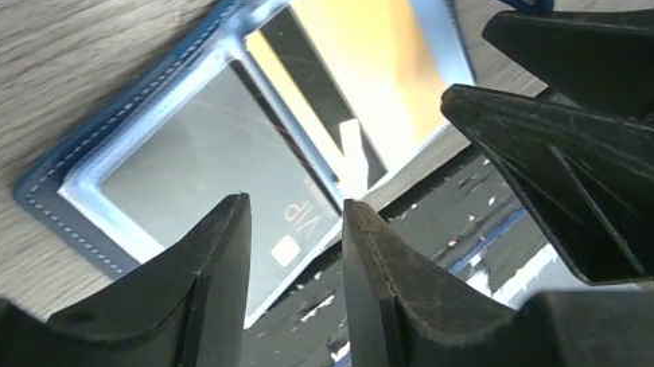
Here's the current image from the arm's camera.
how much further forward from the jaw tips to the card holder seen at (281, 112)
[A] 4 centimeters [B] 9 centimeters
[A] 4 centimeters
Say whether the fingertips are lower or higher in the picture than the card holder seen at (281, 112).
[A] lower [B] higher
[A] lower
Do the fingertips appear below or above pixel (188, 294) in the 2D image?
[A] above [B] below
[A] above
